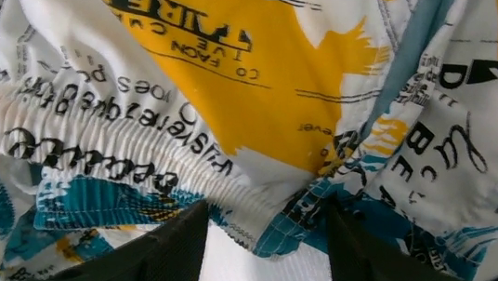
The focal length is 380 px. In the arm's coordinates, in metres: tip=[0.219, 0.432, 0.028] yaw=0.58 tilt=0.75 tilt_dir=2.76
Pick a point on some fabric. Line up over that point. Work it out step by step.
Fabric: pixel (273, 89)
Spot straight below the gripper: (264, 209)
Offset right in the picture ≈ 0.006 m
Offset up in the picture ≈ 0.047 m
Picture right, in the arm's axes = (cos(yaw), sin(yaw)) = (cos(0.58), sin(0.58)) = (0.836, 0.548)
Picture up, in the arm's axes = (-sin(yaw), cos(yaw)) = (-0.548, 0.836)
Move = offset right × picture right + offset up × picture up = 0.006 × (0.836, 0.548) + 0.047 × (-0.548, 0.836) = (-0.021, 0.043) m
Goal = tip + move = (0.219, 0.432) + (-0.021, 0.043) = (0.198, 0.475) m
Length of the move = √((-0.021)² + 0.043²) = 0.048 m
Lined up already (within 0.02 m)? 0.048 ≥ 0.02, so no
